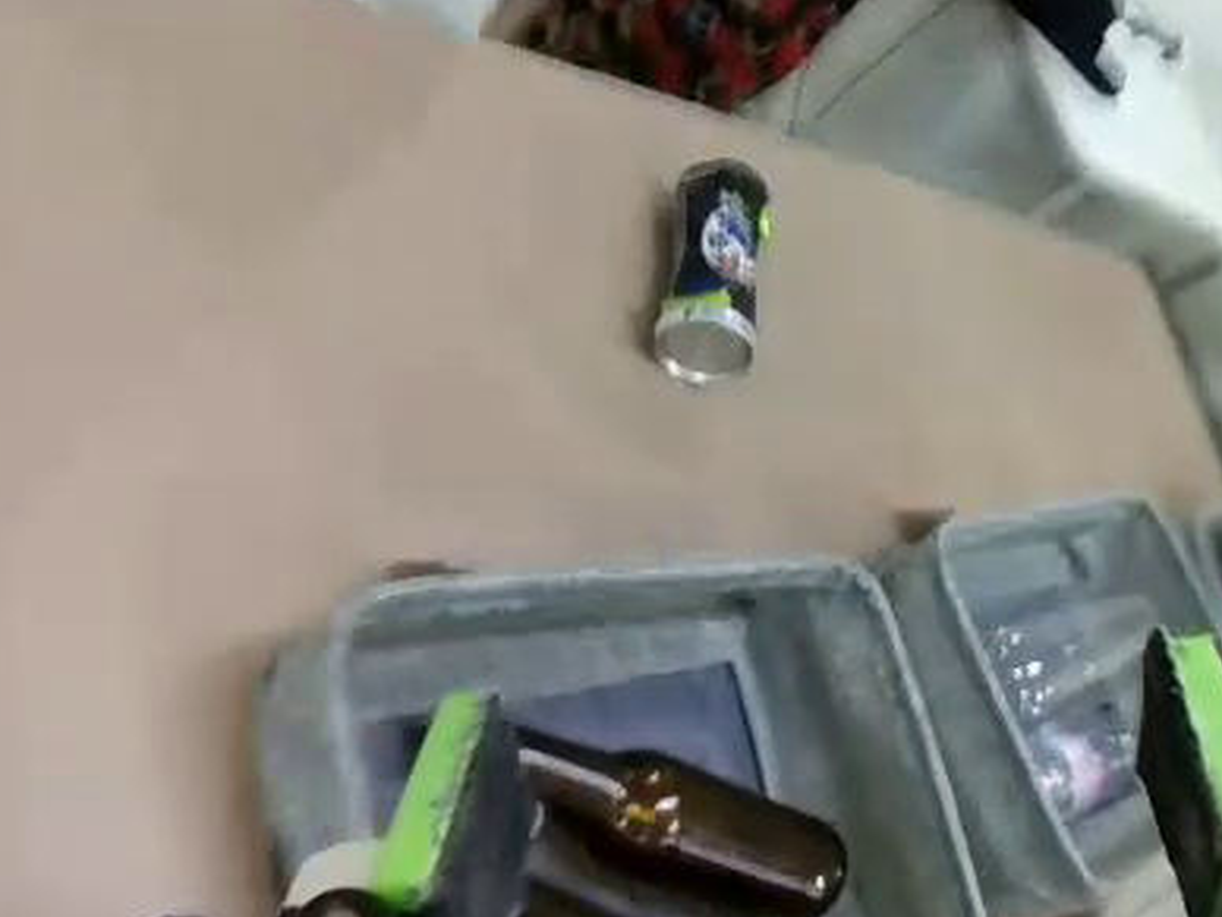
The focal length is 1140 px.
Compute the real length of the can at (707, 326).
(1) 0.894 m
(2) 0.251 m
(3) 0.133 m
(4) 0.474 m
3
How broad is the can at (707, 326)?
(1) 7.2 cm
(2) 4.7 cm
2
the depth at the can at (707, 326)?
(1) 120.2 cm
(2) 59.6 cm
2
